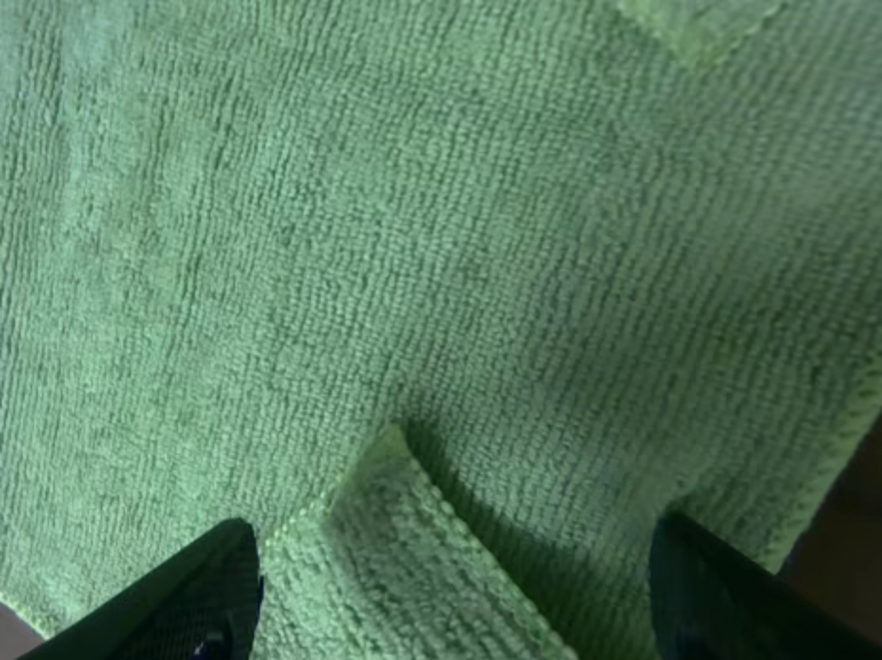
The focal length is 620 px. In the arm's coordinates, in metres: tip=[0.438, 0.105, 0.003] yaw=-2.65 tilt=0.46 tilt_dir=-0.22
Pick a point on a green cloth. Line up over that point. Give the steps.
Green cloth: pixel (556, 230)
Where the gripper would land: (471, 532)
Gap right in the image ≈ 0.014 m
Gap up in the image ≈ 0.052 m
Image right, in the arm's axes = (cos(yaw), sin(yaw)) = (cos(-2.65), sin(-2.65)) = (-0.882, -0.472)
Image up, in the arm's axes = (-sin(yaw), cos(yaw)) = (0.472, -0.882)
Move = gap right × image right + gap up × image up = 0.014 × (-0.882, -0.472) + 0.052 × (0.472, -0.882) = (0.012, -0.052) m
Goal = tip + move = (0.438, 0.105) + (0.012, -0.052) = (0.450, 0.053) m
Distance to move = √(0.012² + (-0.052)²) = 0.053 m
Lined up to begin with (within 0.02 m)? 0.053 ≥ 0.02, so no
